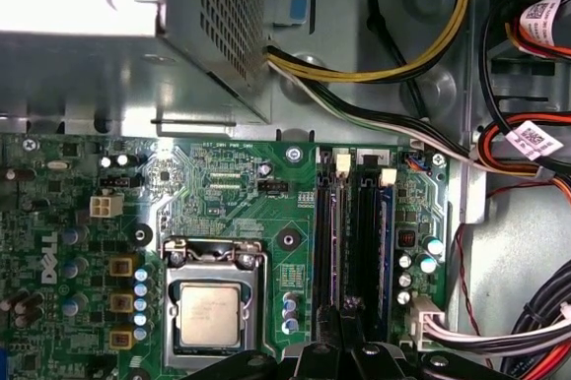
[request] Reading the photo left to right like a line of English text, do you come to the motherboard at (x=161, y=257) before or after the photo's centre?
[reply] before
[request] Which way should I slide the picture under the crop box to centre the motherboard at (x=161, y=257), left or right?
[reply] right
